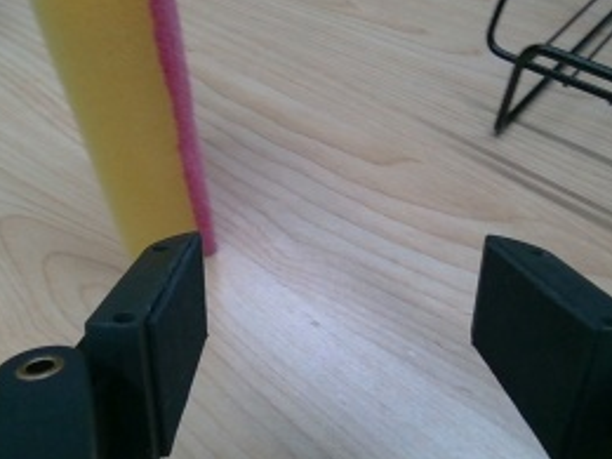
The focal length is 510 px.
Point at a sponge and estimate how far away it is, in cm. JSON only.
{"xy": [107, 12], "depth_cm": 11.1}
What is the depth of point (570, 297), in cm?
7.8
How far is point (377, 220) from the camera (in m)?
0.197
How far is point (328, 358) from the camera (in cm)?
16.2
